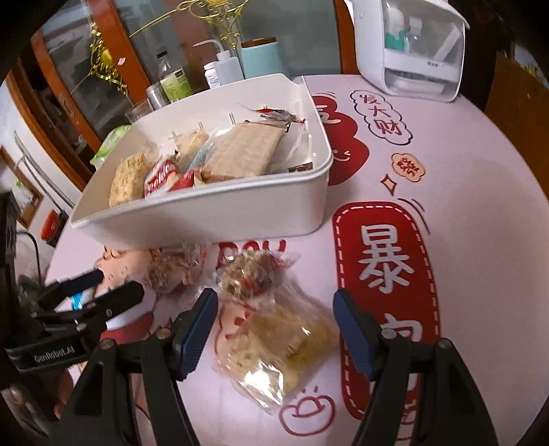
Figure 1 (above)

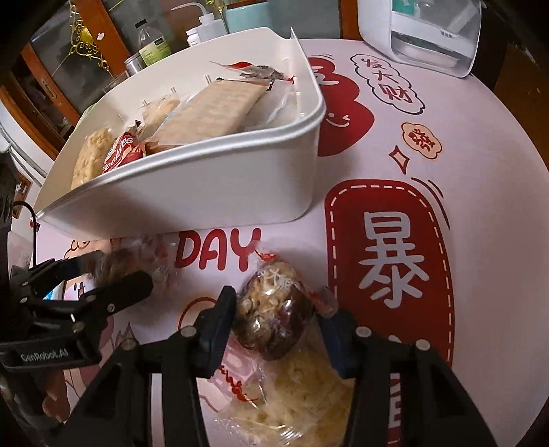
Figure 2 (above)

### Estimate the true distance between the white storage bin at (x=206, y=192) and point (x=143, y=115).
8.1 in

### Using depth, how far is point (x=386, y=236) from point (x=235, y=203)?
4.1 in

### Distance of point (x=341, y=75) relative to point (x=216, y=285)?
12.3 in

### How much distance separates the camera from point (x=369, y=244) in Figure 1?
7.2 in

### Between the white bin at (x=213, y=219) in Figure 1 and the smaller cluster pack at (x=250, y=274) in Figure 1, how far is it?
2.2 in

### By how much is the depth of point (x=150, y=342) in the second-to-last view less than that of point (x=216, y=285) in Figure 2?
2.8 in

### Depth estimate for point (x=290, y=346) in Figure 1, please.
4.9 in

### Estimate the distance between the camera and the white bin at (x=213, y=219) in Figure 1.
6.6 in

